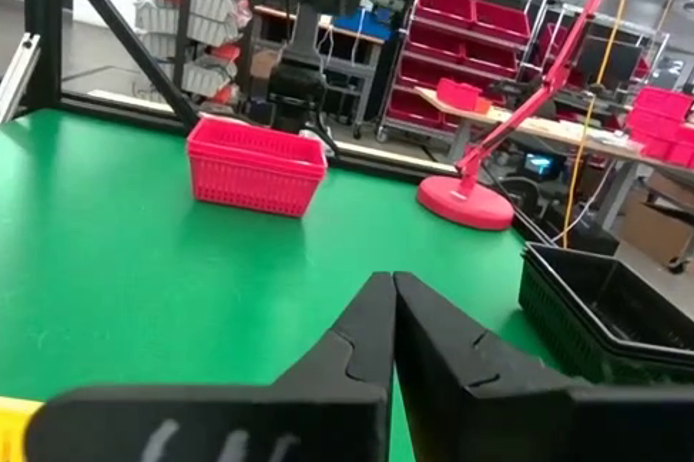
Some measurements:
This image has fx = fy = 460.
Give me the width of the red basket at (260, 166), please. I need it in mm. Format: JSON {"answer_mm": 139}
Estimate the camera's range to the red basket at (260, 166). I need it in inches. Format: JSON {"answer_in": 19.1}
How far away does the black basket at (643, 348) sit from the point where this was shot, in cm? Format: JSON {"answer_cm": 31.4}
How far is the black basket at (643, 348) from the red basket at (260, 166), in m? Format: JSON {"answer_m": 0.368}
